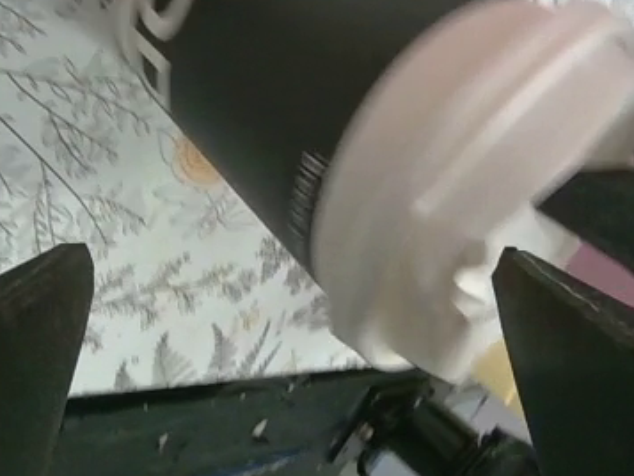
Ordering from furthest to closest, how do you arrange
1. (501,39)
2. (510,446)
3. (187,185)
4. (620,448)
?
(510,446), (187,185), (501,39), (620,448)

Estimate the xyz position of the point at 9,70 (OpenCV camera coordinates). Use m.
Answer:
(-0.077, -0.042, 0.168)

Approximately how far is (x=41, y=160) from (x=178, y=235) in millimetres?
73

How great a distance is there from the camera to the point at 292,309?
14.22 inches

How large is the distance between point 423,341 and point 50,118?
0.391 feet

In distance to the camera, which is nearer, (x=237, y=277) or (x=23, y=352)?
(x=23, y=352)

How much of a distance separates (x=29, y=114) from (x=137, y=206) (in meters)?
0.058

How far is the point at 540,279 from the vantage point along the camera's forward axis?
127mm

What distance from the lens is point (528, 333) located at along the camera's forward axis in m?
0.133

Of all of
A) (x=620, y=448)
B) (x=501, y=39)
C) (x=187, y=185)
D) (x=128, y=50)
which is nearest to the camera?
(x=620, y=448)

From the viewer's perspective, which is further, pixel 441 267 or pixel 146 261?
pixel 146 261

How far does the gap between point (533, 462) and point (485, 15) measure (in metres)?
0.492

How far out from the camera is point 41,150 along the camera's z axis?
18.9 cm

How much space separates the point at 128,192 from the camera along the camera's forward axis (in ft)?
0.736

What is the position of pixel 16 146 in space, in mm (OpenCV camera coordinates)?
(-80, -24, 183)

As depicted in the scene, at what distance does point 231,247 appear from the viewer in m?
0.287

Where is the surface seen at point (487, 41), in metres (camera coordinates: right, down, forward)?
(0.029, -0.034, 0.118)

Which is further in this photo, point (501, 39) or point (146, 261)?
point (146, 261)

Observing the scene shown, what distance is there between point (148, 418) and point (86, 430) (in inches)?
1.46

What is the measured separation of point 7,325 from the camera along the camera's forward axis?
10.8 cm

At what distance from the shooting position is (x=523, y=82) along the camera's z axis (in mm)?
116

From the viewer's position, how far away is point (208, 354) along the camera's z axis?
12.72 inches

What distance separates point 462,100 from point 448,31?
0.051 feet
